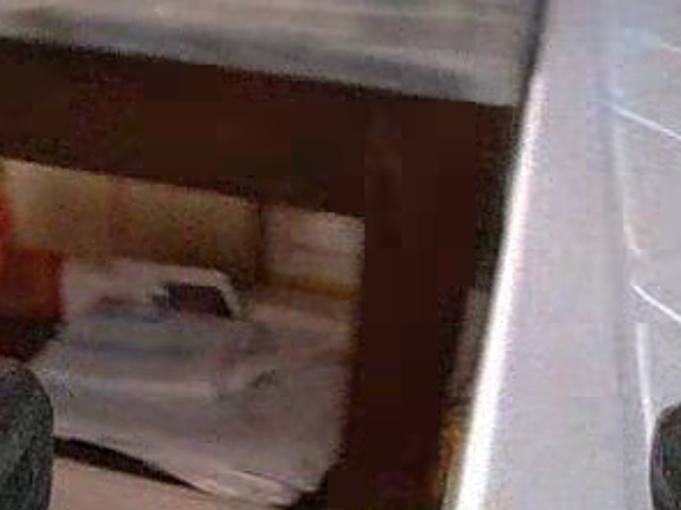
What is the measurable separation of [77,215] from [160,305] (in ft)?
0.47

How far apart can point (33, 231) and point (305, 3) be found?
0.69 metres

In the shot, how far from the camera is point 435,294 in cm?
49.7

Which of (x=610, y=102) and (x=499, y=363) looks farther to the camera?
(x=610, y=102)

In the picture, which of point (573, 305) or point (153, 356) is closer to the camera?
point (573, 305)

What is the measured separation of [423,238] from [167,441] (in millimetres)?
495

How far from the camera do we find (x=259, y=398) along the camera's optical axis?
955mm

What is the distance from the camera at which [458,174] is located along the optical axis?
1.498 feet

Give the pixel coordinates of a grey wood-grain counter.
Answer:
(245, 1)

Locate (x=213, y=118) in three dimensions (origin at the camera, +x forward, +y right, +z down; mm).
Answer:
(471, -63, -66)

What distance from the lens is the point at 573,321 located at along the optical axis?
0.742 feet

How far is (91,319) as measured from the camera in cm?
103.4

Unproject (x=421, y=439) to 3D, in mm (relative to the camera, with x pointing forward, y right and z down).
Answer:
(550, 47, 109)

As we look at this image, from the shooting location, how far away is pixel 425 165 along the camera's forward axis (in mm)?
458

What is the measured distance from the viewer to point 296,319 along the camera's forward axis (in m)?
1.07

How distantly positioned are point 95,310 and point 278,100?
65.5 cm

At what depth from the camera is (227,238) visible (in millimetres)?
1058

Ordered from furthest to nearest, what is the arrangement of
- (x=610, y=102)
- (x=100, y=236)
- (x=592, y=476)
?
(x=100, y=236) > (x=610, y=102) > (x=592, y=476)
